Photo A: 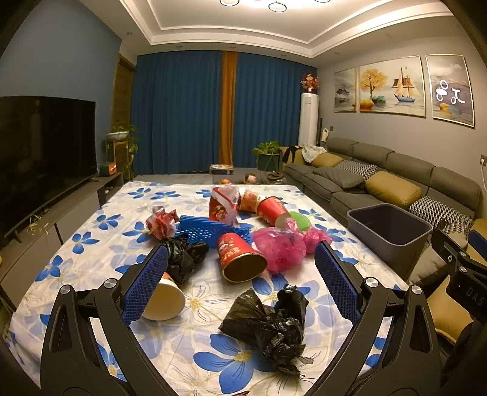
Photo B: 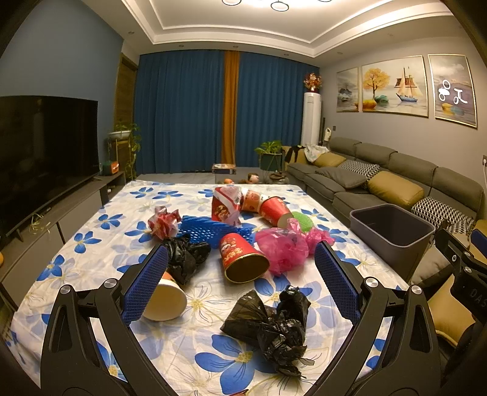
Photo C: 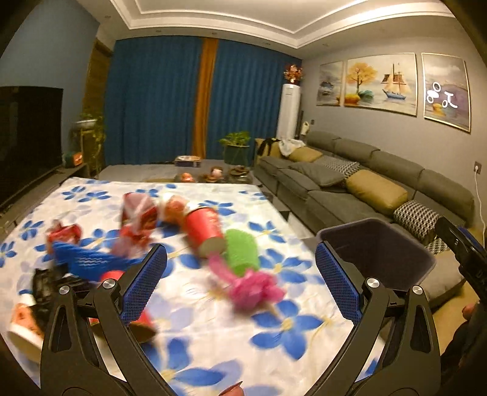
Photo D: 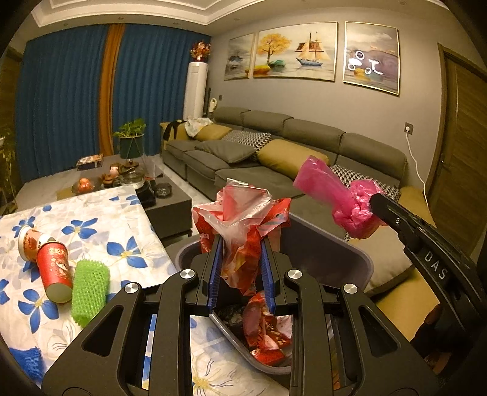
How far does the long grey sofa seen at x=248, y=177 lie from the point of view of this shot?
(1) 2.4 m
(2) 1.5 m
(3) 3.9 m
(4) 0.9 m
2
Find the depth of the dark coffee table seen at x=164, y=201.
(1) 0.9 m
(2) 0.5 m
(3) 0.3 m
1
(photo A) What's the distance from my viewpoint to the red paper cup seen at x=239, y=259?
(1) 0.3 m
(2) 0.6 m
1
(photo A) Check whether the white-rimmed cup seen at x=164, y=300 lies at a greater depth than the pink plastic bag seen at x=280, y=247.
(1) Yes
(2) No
2
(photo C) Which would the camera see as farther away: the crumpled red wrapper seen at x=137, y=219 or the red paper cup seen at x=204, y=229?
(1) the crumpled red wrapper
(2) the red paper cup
2
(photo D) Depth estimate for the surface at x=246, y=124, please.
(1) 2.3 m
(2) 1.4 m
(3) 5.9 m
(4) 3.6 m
1
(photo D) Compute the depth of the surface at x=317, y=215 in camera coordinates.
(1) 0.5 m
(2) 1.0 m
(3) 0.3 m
2
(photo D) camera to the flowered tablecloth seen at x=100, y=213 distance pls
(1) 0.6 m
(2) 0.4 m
2
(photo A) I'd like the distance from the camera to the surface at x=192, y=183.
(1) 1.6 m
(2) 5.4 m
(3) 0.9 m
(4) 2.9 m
4
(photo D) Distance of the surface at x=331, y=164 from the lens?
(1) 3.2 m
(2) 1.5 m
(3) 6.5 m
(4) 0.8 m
2
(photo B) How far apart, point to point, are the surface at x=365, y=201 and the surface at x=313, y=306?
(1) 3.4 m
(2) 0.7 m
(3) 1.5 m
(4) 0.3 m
3
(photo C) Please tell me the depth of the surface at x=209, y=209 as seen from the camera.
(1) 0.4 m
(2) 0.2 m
1
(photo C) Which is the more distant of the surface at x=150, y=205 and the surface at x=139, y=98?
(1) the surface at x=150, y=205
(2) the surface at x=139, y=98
2
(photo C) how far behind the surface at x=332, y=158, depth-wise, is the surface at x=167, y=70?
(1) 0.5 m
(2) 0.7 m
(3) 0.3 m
1
